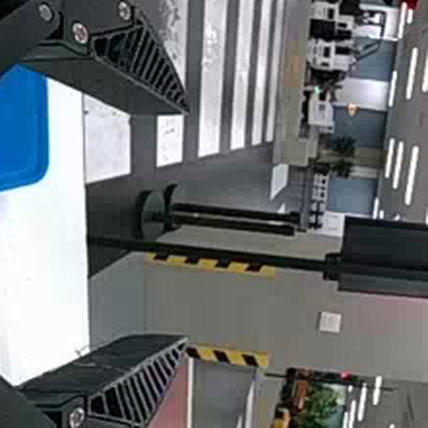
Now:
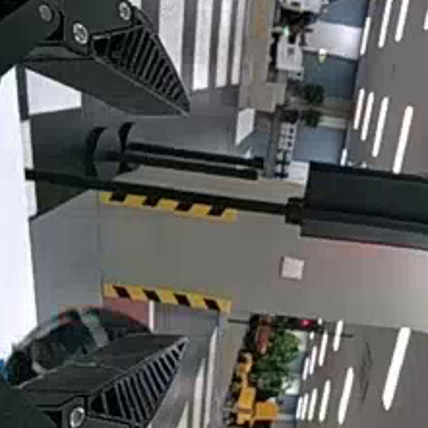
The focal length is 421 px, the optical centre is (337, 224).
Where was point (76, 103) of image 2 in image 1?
[126, 170]
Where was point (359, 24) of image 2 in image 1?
[386, 78]
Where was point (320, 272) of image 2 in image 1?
[358, 326]
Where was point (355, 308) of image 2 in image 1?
[394, 362]
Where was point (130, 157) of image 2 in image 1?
[173, 218]
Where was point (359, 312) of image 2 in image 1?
[398, 366]
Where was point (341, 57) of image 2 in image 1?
[371, 109]
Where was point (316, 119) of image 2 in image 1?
[348, 169]
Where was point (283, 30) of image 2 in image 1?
[314, 88]
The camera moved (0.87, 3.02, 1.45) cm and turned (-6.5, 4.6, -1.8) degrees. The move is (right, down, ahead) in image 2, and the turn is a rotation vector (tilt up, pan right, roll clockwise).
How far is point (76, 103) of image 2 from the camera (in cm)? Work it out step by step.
Same point in image 1: (126, 170)
Lens distortion: small
Corrected for the turn = (126, 170) rotated by (6.5, -4.6, 1.8) degrees = (79, 109)
Shift in y = 109 − 103 = 6 px, too small to triangulate
Depth ≈ 197.1 cm
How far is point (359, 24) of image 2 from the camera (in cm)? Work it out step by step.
Same point in image 1: (386, 78)
Lens distortion: small
Corrected for the turn = (386, 78) rotated by (6.5, -4.6, 1.8) degrees = (359, 24)
Shift in x = 359 − 359 = 0 px, too small to triangulate
Depth ≈ 1100.5 cm
